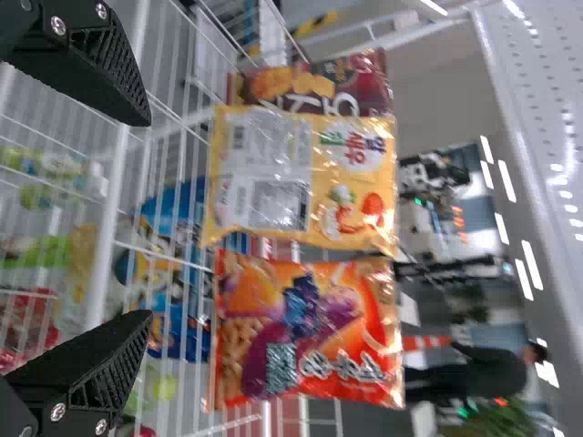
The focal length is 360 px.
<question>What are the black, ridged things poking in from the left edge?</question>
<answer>Gripper fingers</answer>
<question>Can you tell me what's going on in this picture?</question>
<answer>A robot gripper is facing colorful snack packets by a white wire rack in a large indoor space, with a person in dark clothes in the background and the whole view turned sideways.</answer>
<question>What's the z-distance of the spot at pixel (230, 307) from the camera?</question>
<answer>40.1 centimetres.</answer>
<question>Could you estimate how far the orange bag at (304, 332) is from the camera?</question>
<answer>38.8 centimetres.</answer>
